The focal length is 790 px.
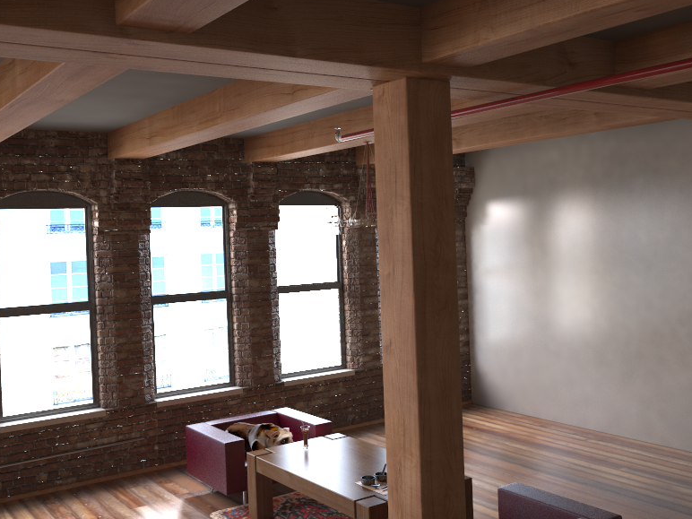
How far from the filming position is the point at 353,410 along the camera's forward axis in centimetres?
951

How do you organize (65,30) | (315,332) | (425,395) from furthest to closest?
(315,332) > (425,395) > (65,30)

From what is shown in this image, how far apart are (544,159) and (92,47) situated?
7.00 metres

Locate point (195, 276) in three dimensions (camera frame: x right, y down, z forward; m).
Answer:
(-1.61, 0.18, 8.62)

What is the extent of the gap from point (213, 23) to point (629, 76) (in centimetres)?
201

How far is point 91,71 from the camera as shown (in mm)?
3765

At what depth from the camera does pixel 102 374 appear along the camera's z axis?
7956mm

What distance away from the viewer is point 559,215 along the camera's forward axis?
912 cm

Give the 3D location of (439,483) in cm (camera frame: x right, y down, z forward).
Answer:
(47, 113, 402)

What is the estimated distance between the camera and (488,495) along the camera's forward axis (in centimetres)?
690

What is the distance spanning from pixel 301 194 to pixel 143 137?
2.62 metres

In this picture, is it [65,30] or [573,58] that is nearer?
[65,30]

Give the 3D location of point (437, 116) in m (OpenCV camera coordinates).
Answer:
(0.47, -0.73, 4.01)

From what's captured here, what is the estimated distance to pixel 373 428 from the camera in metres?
9.47

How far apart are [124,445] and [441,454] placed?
4866mm

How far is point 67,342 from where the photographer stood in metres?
7.87

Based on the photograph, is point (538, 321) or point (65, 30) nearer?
point (65, 30)

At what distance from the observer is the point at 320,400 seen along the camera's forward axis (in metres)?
9.26

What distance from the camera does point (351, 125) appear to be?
22.7ft

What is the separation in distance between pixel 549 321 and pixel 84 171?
17.8ft

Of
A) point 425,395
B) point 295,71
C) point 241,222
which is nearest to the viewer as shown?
point 295,71

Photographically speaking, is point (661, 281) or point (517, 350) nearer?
point (661, 281)

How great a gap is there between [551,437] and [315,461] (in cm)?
346
